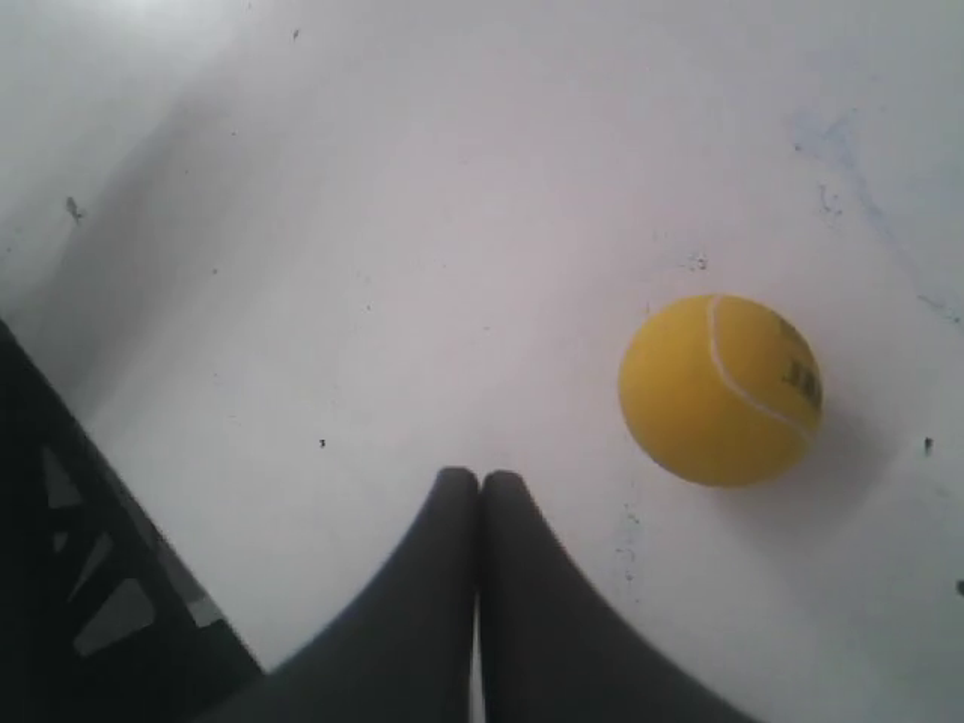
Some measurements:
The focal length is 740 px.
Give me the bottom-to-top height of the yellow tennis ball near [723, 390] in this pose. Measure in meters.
about 0.062 m
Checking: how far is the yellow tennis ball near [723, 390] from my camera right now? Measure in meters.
about 0.204 m
